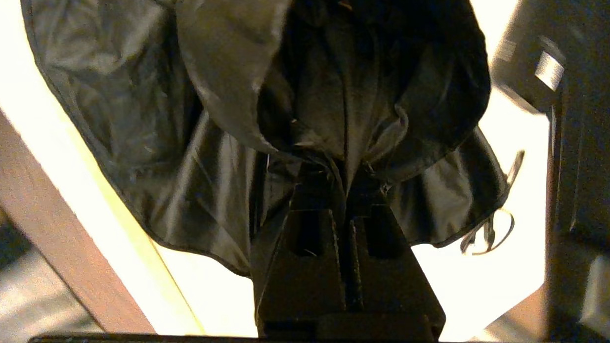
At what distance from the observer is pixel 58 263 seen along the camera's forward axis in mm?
606

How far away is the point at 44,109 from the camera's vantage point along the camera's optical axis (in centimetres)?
21.0

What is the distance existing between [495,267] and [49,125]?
52.6 cm

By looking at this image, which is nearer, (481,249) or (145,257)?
(145,257)

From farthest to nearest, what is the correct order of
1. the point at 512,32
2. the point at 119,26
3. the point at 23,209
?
the point at 23,209, the point at 512,32, the point at 119,26

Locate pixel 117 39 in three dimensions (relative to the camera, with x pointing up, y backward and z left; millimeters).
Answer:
(83, -201, 118)

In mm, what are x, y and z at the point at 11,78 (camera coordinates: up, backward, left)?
(60, -206, 190)

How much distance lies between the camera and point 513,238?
437 millimetres

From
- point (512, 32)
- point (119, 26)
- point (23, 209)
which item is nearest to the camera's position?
point (119, 26)

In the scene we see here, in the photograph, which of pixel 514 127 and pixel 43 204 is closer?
pixel 514 127

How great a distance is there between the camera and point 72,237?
0.604 metres

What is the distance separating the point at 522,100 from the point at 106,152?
40.7 centimetres

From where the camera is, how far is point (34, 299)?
0.602 m

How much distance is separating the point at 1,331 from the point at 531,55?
94.2 centimetres

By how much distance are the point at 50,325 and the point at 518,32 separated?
0.902 m

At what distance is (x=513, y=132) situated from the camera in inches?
14.34

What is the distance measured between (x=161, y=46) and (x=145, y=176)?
0.088 meters

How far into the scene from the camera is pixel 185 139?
0.218 metres

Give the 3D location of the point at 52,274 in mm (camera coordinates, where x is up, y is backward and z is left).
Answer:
(-198, -605, 485)

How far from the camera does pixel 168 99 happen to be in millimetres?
210

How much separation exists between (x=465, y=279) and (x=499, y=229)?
0.082m

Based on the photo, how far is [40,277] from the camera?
598mm
